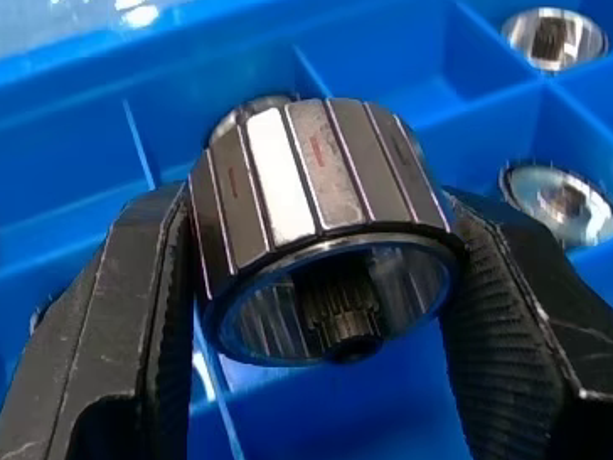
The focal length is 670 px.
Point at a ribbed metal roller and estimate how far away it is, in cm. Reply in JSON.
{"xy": [329, 246], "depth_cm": 7.3}
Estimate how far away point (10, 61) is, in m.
0.18
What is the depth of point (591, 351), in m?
0.06
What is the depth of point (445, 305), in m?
0.08
